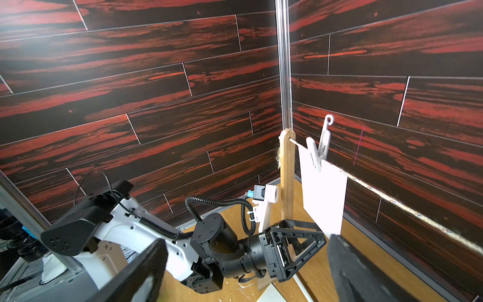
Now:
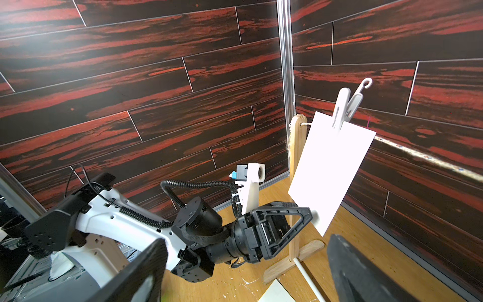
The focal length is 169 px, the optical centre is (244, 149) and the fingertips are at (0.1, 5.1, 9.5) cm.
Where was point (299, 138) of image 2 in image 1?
[288, 150]
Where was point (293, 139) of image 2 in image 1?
[282, 152]
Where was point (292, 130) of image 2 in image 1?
[281, 142]
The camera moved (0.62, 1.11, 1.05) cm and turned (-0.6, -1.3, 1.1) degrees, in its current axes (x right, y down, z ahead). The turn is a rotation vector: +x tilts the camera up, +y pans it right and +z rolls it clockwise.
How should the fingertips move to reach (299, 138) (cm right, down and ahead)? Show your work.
Match in image 1: (288, 150)
Lens distortion: small
With the camera's turn undone = (288, 150) rotated by (0.6, 1.3, -1.1) degrees = (292, 147)
Disparity in y = 147 - 138 = 9 px, too small to triangulate
Estimated depth ≈ 32.9 cm
Right of the camera = (x - centre x) × depth / focal length = (299 - 244) × 32.9 / 169 = 10.7 cm
Down from the camera = (y - centre y) × depth / focal length = (138 - 149) × 32.9 / 169 = -2.1 cm
From the fingertips = (right, down, depth) - fingertips = (10.7, -2.1, 32.9) - (0.1, 5.1, 9.5) = (10.6, -7.2, 23.4) cm
Between the fingers? no
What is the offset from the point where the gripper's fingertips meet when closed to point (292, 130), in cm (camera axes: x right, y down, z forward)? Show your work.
Match in image 1: (281, 142)
Lens distortion: small
With the camera's turn undone = (281, 142) rotated by (0.6, 1.3, -1.1) degrees = (285, 139)
Disparity in y = 139 - 130 = 9 px, too small to triangulate
Estimated depth ≈ 32.9 cm
Right of the camera ≈ 9.4 cm
Down from the camera ≈ -3.5 cm
From the fingertips = (right, down, depth) - fingertips = (9.4, -3.5, 32.9) - (0.1, 5.1, 9.5) = (9.3, -8.6, 23.4) cm
Between the fingers? no
